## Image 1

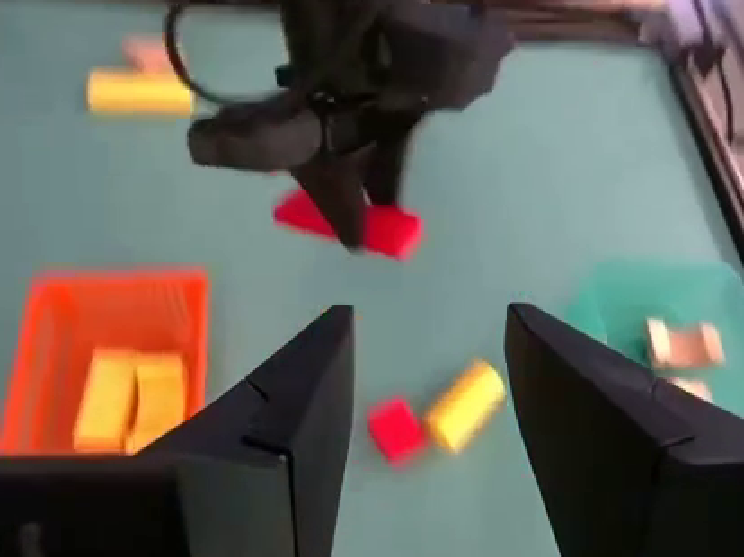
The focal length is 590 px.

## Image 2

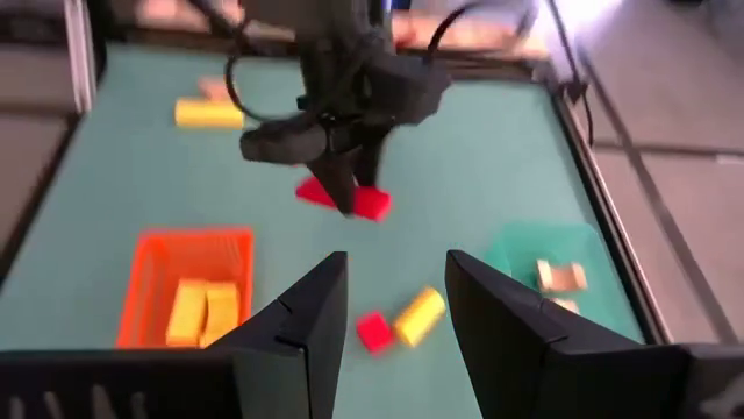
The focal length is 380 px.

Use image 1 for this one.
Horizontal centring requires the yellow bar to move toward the right.
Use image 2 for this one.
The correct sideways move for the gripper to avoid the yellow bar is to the right.
